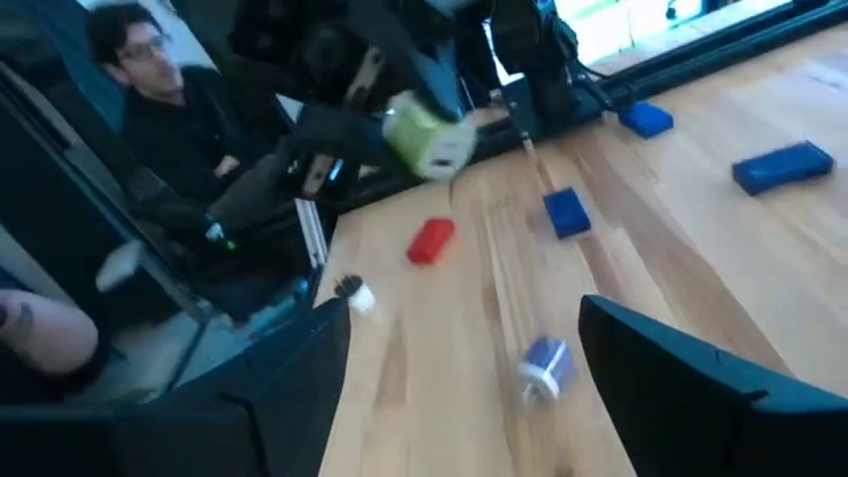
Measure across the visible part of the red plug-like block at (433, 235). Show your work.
Real size ≈ 6.4 cm
Opposite edges: (415, 262), (445, 219)
Apparent size = √((445 − 415)² + (262 − 219)²) = 52 px
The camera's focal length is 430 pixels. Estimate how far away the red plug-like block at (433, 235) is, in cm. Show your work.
Depth = focal length × real size / apparent size = 430 × 6.4 / 52 = 52.9 cm
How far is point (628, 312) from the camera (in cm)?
9.5
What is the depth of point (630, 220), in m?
0.414
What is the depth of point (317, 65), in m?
0.236
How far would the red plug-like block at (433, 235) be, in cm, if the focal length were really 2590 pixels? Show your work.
Depth = focal length × real size / apparent size = 2590 × 6.4 / 52 = 318.8 cm
